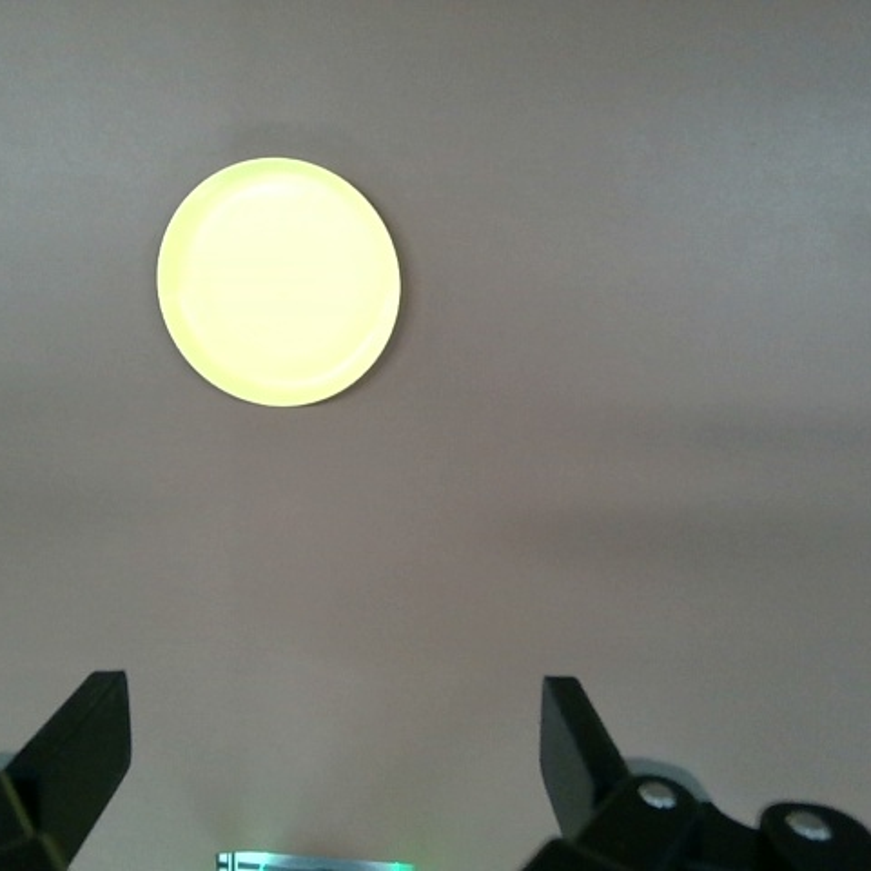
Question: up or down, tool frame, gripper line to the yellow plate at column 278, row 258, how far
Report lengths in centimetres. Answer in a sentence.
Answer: For the arm to point straight at the yellow plate at column 278, row 258, its up/down shift in the gripper's own frame is 15.3 centimetres up.

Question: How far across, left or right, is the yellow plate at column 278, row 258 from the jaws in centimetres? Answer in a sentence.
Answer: The left/right gap between the gripper fingers and the yellow plate at column 278, row 258 measures 7.1 centimetres left.

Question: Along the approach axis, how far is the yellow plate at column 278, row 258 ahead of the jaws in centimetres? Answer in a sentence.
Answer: The forward offset of the yellow plate at column 278, row 258 from the gripper's fingertips along the tool axis is 39.6 centimetres.

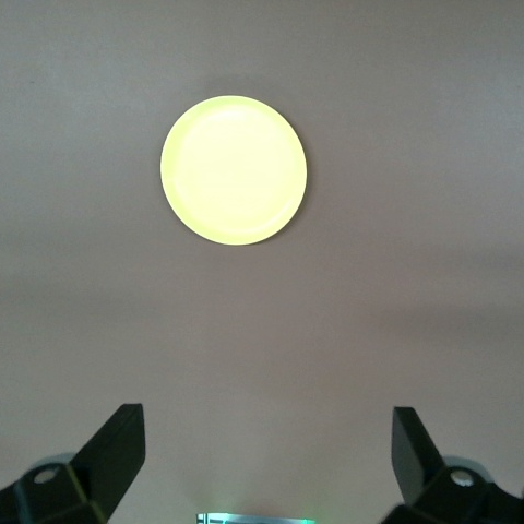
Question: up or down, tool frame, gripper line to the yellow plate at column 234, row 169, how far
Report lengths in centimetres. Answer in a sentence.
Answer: For the arm to point straight at the yellow plate at column 234, row 169, its up/down shift in the gripper's own frame is 13.6 centimetres up.

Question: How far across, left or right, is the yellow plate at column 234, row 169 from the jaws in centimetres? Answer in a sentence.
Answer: The left/right gap between the gripper fingers and the yellow plate at column 234, row 169 measures 7.1 centimetres left.

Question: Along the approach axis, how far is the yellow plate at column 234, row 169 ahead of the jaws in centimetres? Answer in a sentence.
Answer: The forward offset of the yellow plate at column 234, row 169 from the gripper's fingertips along the tool axis is 39.9 centimetres.

